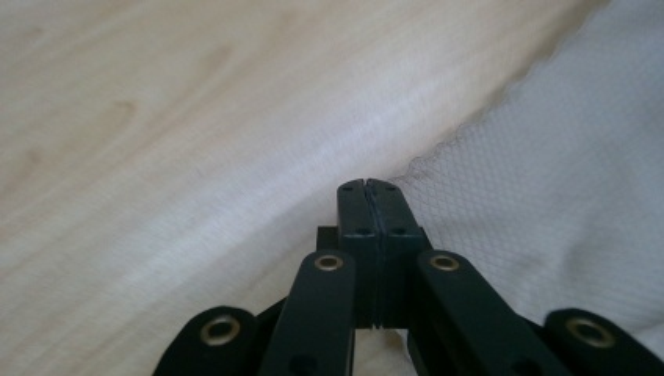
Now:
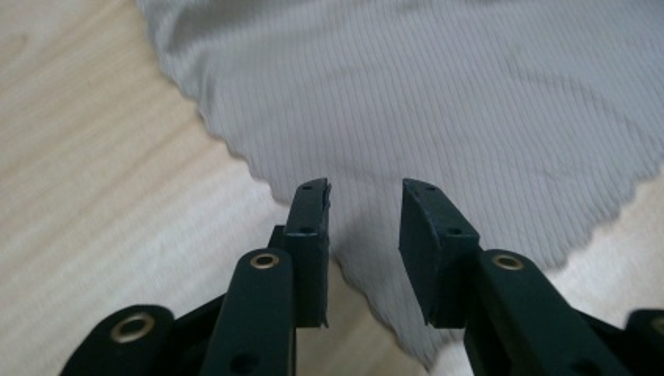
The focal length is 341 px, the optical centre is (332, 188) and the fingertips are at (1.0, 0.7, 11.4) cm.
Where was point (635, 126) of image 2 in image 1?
out of view
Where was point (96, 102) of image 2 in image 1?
[207, 198]
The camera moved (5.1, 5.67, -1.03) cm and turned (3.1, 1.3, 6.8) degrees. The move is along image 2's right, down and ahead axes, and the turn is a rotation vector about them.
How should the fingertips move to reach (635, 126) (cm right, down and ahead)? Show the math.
Same point in image 1: out of view, so can't triangulate
Depth by eye ≈ 13.7 cm
Right of the camera = (x − centre x) × depth / focal length = (635 − 332) × 13.7 / 341 = 12.2 cm
Down from the camera = (y − centre y) × depth / focal length = (126 − 188) × 13.7 / 341 = -2.5 cm
From the fingertips = (right, down, depth) − fingertips = (12.2, -2.5, 13.7) − (1.0, 0.7, 11.4) = (11.2, -3.2, 2.3) cm
If I closed now, would that point be between the fingertips? no
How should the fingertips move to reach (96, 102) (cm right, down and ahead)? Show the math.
Same point in image 1: (207, 198)
Lens distortion: small
With the camera's turn undone = (207, 198) rotated by (-3.1, -1.3, -6.8) degrees = (201, 232)
Disparity in y = 232 − 102 = 130 px
Pixels from centre = 232 − 188 = 44 px
Depth = (focal length × move down − pixels from centre × move ahead) / disparity = (341 × 5.67 − 44 × (-1.03)) / 130 = (1933.47 − (-45.32)) / 130 = 1978.79 / 130 = 15.2 cm
Right of the camera = (x − centre x) × depth / focal length = (96 − 332) × 15.2 / 341 = -10.5 cm
Down from the camera = (y − centre y) × depth / focal length = (102 − 188) × 15.2 / 341 = -3.8 cm
From the fingertips = (right, down, depth) − fingertips = (-10.5, -3.8, 15.2) − (1.0, 0.7, 11.4) = (-11.5, -4.5, 3.8) cm
If I closed now, would that point be between the fingertips? no
